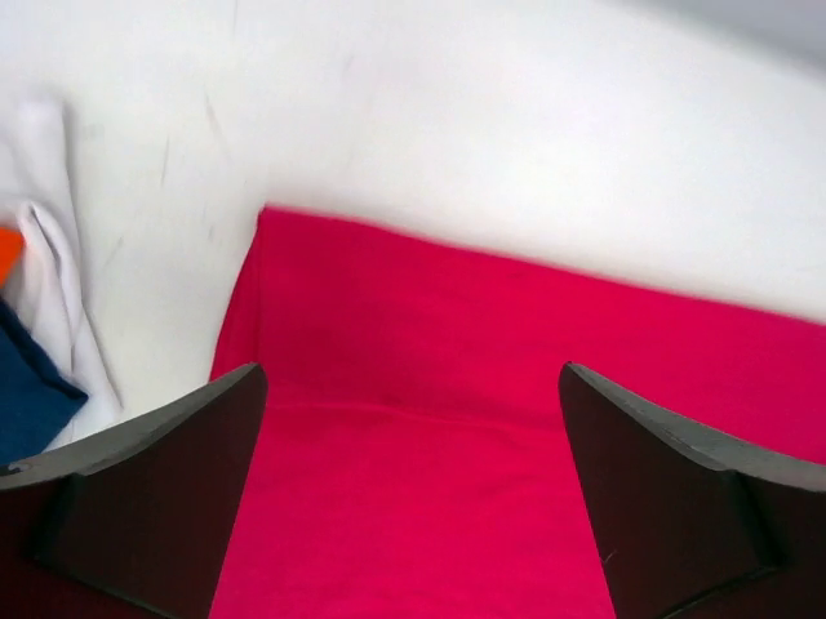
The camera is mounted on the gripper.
- Which sideways direction, as seen in the image, moves the gripper toward the dark blue cloth near [39, 402]?
- Left
- Please indicate whether the white cloth near [41, 290] is to the left or right of the robot's gripper in the image.
- Left
- To place the white cloth near [41, 290] at the dark blue cloth near [39, 402], would a person move it down or up in the picture?
- Down
